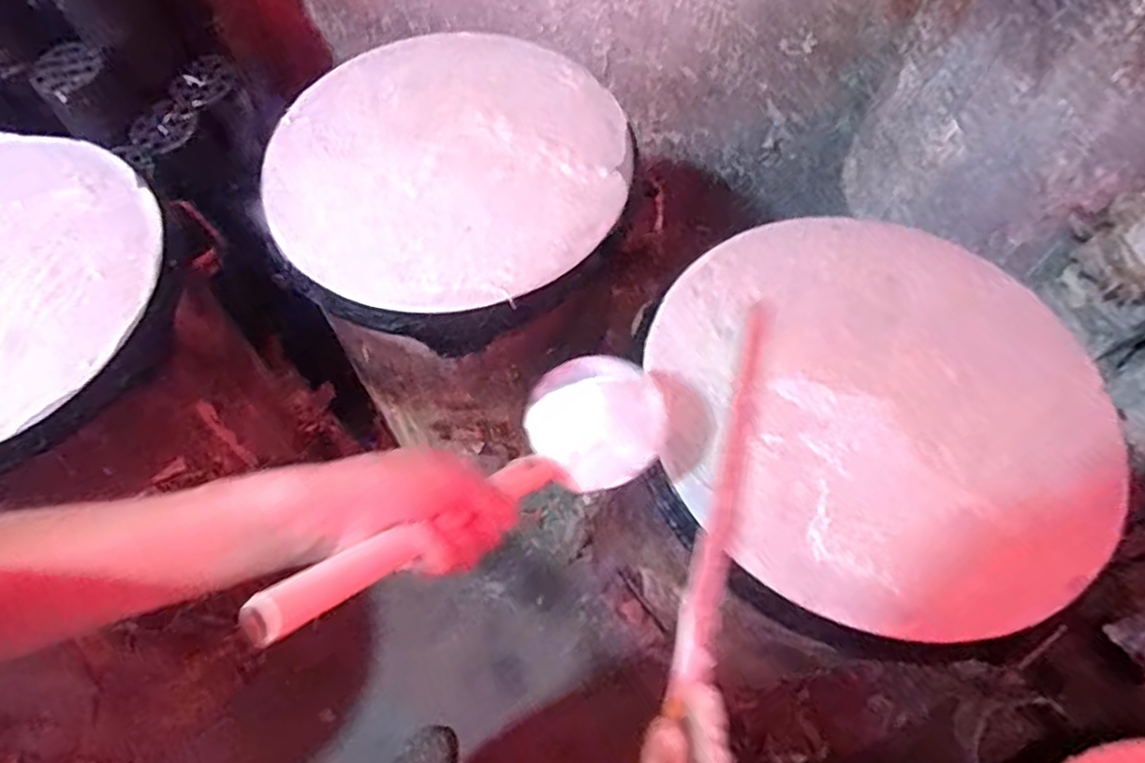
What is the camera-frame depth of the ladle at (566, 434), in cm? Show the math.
Edge pixels: (240, 609), (664, 398)
Physical size across the line of sight: about 27.7 cm
Size in pixels = sqrt((664 - 240)^2 + (609 - 398)^2) = 474 px
Focal length: about 710 px
Depth = focal length * physical size / size in pixels = 710 * 27.7 / 474 = 41.5 cm
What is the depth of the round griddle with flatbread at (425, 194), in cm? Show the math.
Edge pixels: (261, 187), (633, 187)
Physical size across the line of sight: about 38.3 cm
Size in pixels = 633 - 261 = 372 px
Depth = focal length * physical size / size in pixels = 710 * 38.3 / 372 = 73.1 cm
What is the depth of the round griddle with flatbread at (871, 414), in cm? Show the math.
Edge pixels: (660, 461), (1129, 461)
Physical size across the line of sight: about 38.4 cm
Size in pixels = 1129 - 660 = 469 px
Depth = focal length * physical size / size in pixels = 710 * 38.4 / 469 = 58.1 cm
